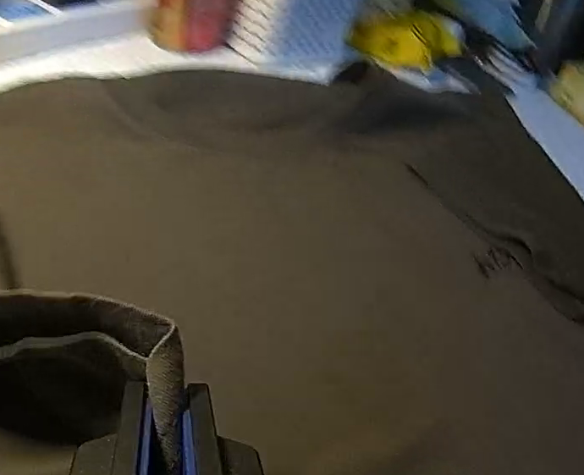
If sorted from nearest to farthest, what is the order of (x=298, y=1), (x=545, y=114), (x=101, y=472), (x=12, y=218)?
(x=101, y=472), (x=12, y=218), (x=298, y=1), (x=545, y=114)

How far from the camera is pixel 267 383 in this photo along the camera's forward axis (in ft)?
0.60

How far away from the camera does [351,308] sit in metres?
0.22

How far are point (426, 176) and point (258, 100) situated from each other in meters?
0.11

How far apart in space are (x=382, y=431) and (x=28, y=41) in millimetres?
310

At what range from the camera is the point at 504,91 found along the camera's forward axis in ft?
1.61

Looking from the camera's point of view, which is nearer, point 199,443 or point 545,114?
point 199,443

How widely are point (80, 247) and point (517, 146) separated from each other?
0.34 metres

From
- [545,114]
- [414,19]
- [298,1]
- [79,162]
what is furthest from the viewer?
[545,114]

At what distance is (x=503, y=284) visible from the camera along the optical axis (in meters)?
0.27

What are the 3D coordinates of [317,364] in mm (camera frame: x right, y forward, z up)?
(11, 196, -48)

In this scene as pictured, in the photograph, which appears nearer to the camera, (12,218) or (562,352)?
(12,218)

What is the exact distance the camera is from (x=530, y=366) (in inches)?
9.21

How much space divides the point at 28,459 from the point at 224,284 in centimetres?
10.7

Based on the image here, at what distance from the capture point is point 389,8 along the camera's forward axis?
42.2cm

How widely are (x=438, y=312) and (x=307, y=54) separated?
0.24m

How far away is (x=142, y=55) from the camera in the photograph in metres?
0.35

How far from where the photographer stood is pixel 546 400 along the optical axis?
0.22m

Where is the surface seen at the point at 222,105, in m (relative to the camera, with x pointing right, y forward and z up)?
(-0.038, 0.292, 0.076)

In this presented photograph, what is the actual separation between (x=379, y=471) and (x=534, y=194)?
0.806 feet

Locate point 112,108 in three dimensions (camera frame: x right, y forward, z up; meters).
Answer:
(-0.095, 0.265, 0.071)

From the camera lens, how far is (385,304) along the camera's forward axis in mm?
232

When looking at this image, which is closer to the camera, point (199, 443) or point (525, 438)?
point (199, 443)
